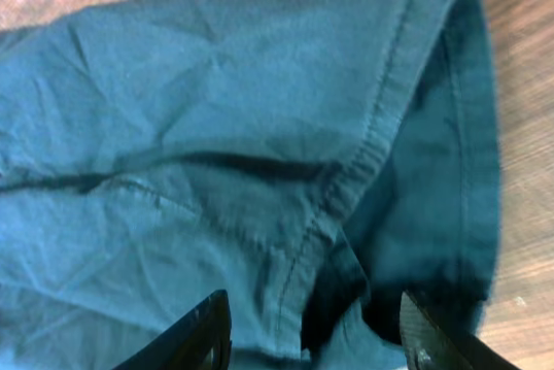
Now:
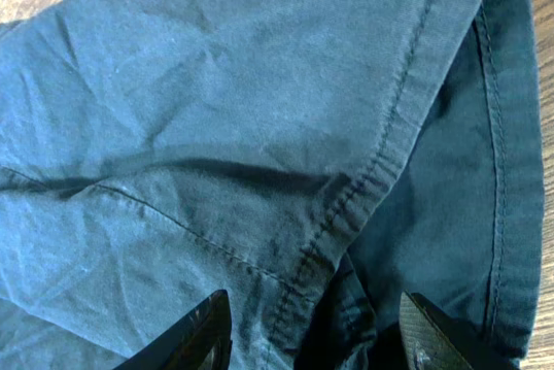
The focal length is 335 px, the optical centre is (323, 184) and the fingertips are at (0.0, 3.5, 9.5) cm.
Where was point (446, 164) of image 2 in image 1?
[420, 148]
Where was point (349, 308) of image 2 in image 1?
[345, 274]
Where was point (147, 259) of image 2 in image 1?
[166, 243]
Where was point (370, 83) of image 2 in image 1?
[356, 84]
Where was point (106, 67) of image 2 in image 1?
[117, 73]
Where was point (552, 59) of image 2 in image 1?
[506, 58]
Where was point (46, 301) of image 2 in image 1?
[73, 286]
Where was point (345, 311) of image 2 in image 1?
[340, 275]
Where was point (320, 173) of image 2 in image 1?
[316, 161]
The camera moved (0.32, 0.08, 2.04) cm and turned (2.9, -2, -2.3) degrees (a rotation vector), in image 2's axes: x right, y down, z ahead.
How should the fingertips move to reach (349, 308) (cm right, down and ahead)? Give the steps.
Match in image 1: (345, 274)
Lens distortion: small, but the shift is too small to rely on once the turn is undone
Depth ≈ 11.2 cm
Right of the camera = (x − centre x) × depth ÷ focal length = (349 − 323) × 11.2 ÷ 335 = 0.9 cm
Down from the camera = (y − centre y) × depth ÷ focal length = (308 − 184) × 11.2 ÷ 335 = 4.1 cm
From the fingertips = (right, down, depth) − fingertips = (0.9, 4.1, 11.2) − (0.0, 3.5, 9.5) = (0.9, 0.6, 1.7) cm
Between the fingers? maybe
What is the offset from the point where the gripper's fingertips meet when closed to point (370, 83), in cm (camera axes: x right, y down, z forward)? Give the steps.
Match in image 1: (356, 84)
Lens distortion: small
Without the rotation = (356, 84) rotated by (-2.9, 2, 2.3) degrees = (371, 103)
Disparity in y = 103 − 83 = 20 px
Pixels from centre = 103 − 184 = -81 px
Depth = (focal length × move down − pixels from centre × move ahead) ÷ disparity = (335 × 0.08 − (-81) × 2.04) ÷ 20 = (26.8 − (-165.24)) ÷ 20 = 192.04 ÷ 20 = 9.6 cm
Right of the camera = (x − centre x) × depth ÷ focal length = (370 − 323) × 9.6 ÷ 335 = 1.3 cm
Down from the camera = (y − centre y) × depth ÷ focal length = (83 − 184) × 9.6 ÷ 335 = -2.9 cm
From the fingertips = (right, down, depth) − fingertips = (1.3, -2.9, 9.6) − (0.0, 3.5, 9.5) = (1.3, -6.4, 0.1) cm
Between the fingers? no
